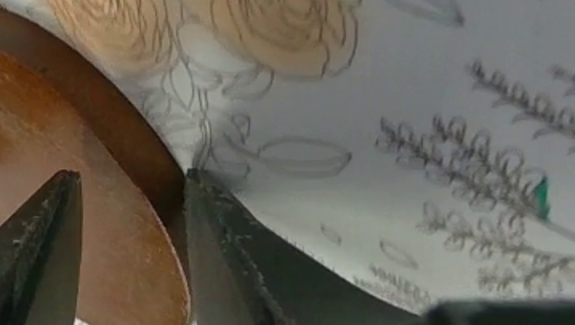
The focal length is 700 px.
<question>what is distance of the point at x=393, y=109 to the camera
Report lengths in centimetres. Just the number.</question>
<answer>11.0</answer>
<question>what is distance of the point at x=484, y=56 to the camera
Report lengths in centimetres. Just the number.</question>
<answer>9.6</answer>
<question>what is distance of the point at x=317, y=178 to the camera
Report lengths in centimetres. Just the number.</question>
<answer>13.0</answer>
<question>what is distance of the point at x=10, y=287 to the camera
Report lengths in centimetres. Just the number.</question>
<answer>7.9</answer>
